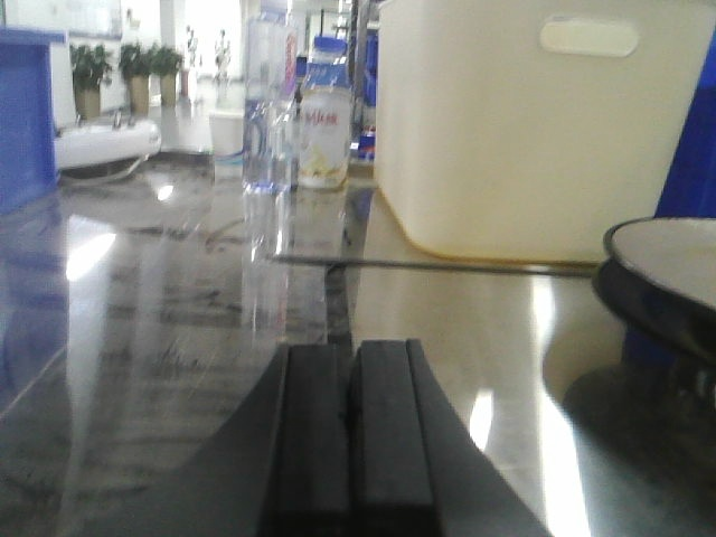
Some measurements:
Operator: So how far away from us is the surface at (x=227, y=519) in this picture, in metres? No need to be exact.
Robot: 0.06 metres
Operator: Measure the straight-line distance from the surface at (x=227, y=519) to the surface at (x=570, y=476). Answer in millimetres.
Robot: 216 millimetres
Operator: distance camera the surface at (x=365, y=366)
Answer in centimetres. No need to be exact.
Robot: 10 centimetres
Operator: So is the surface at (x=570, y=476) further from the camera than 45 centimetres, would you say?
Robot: no
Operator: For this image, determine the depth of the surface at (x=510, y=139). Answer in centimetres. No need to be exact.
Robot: 44 centimetres
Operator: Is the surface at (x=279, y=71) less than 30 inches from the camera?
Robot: yes
